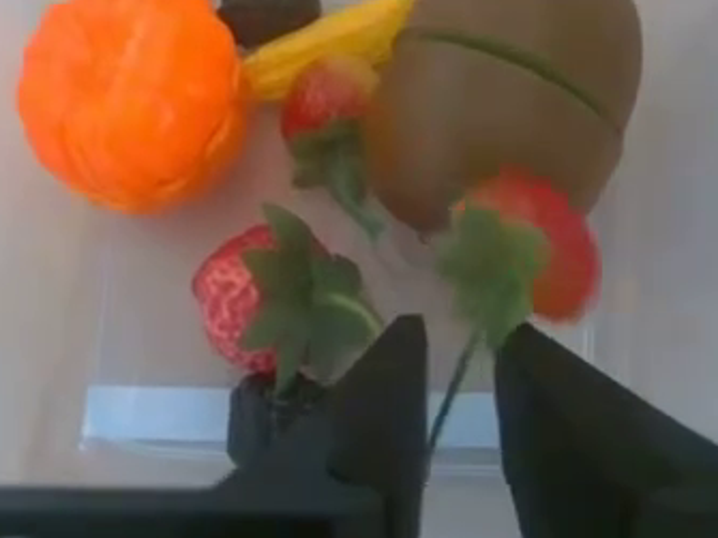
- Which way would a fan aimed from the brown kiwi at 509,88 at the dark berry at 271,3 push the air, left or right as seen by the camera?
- Left.
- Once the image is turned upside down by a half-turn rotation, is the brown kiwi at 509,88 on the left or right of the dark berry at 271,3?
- Left.
